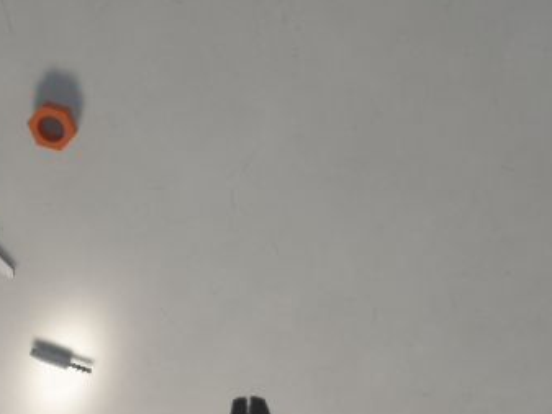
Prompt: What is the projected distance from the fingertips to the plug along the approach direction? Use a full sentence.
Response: Ignoring sideways offset, the plug is ahead of the fingertips along the gripper's pointing direction by 9.7 cm.

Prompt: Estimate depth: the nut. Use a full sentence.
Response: From the lens, the nut is about 17.8 cm away.

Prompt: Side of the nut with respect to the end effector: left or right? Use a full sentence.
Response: To bring the tool in line with the nut, nudge it left.

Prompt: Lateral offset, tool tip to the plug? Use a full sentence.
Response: The side offset from the fingertips to the plug works out to 9.8 cm left.

